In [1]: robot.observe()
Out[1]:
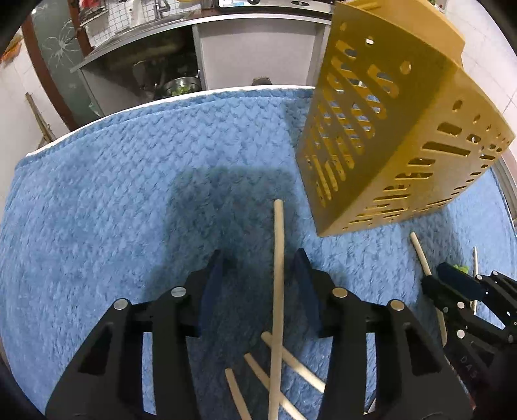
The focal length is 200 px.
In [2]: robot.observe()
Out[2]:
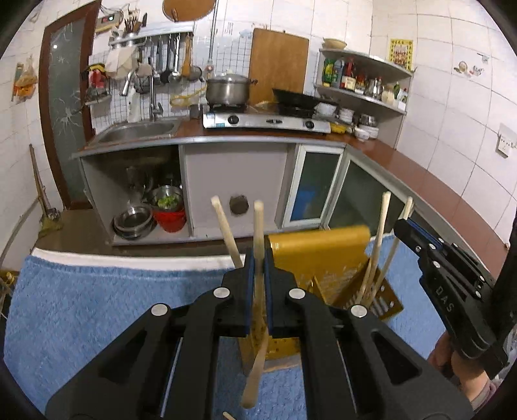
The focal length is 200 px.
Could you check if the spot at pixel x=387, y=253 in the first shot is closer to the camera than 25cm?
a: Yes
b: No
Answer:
a
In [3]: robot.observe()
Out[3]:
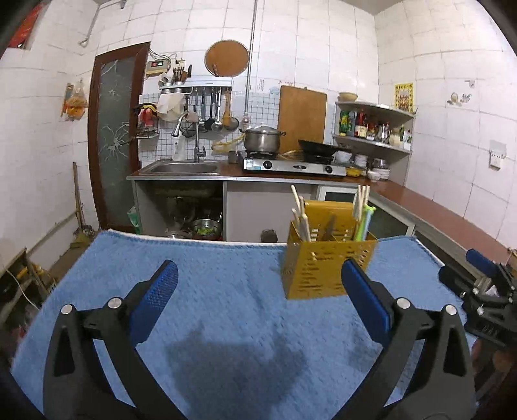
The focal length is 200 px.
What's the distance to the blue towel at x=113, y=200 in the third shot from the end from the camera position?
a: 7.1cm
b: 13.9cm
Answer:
b
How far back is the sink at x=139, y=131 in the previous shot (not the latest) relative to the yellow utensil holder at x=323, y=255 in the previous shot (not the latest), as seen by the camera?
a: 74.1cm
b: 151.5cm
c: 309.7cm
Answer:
a
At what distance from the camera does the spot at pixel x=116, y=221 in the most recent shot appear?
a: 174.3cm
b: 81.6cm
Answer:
a
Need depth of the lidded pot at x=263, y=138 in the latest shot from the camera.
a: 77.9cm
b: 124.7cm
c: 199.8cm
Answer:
b
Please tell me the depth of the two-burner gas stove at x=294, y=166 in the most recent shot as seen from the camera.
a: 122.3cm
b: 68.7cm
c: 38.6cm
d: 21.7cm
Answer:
a
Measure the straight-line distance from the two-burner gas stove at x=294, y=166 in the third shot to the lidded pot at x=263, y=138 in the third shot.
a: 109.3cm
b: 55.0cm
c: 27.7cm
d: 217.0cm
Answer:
c
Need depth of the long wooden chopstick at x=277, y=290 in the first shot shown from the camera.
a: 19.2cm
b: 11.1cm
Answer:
b
